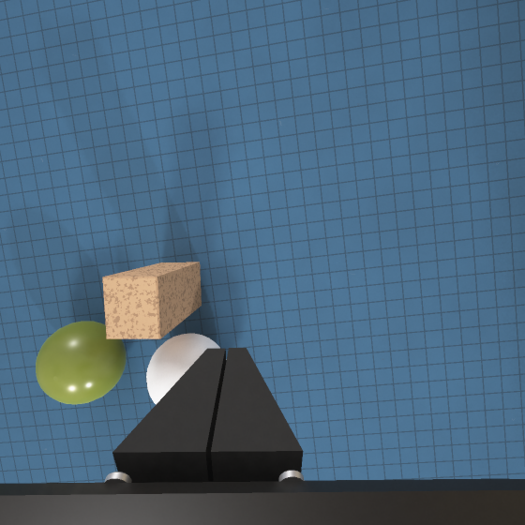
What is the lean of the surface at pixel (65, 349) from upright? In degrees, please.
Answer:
52 degrees
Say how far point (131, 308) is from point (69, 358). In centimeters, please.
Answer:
8 centimetres
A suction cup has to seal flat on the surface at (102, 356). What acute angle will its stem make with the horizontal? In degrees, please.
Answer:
28 degrees
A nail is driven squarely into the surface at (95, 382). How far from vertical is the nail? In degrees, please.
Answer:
49 degrees
